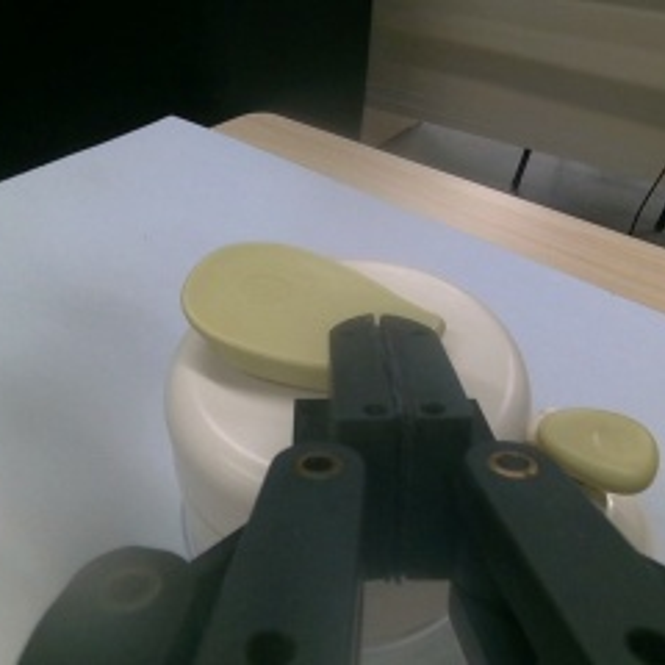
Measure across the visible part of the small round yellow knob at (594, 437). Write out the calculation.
True span ≈ 2.0 cm
Opposite edges: (564, 409), (646, 487)
Apparent span = √((646 - 564)² + (487 - 409)²) = 113 px
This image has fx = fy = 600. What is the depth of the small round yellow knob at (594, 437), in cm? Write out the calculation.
Distance = focal length × true span / apparent span = 600 × 2.0 / 113 = 10.6 cm
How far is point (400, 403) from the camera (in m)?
0.08
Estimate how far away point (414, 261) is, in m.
0.35
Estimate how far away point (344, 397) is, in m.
0.08
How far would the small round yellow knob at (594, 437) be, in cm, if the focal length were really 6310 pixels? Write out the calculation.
Distance = focal length × true span / apparent span = 6310 × 2.0 / 113 = 111.7 cm
